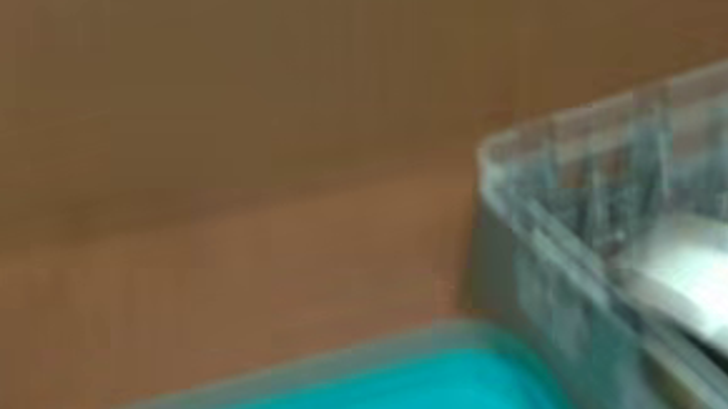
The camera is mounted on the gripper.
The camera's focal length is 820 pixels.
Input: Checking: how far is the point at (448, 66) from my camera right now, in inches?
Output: 27.4 in.
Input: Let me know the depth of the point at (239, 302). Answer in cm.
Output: 60.7 cm.
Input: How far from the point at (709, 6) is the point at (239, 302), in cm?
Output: 47.5 cm.
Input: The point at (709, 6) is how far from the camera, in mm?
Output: 740 mm.
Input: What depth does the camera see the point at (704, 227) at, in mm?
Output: 642 mm.
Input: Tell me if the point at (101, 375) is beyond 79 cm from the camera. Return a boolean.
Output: False
